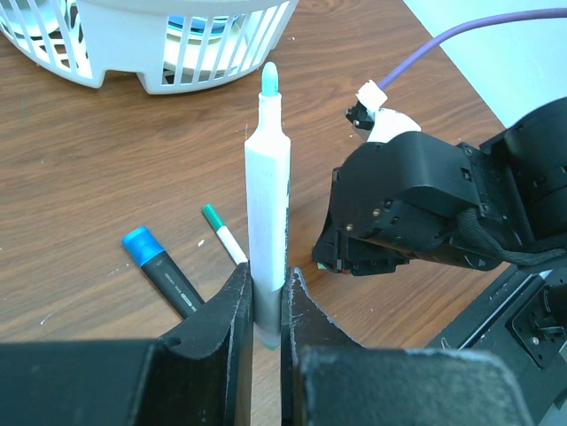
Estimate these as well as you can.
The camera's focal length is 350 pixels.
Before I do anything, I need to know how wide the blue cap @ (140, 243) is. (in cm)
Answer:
I'd estimate 2.5cm.
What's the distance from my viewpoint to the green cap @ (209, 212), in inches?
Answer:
Approximately 14.6in.
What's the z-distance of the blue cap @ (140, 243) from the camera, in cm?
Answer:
It's 32.5cm away.
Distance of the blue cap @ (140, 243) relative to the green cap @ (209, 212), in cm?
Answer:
Best guess: 7.8cm.
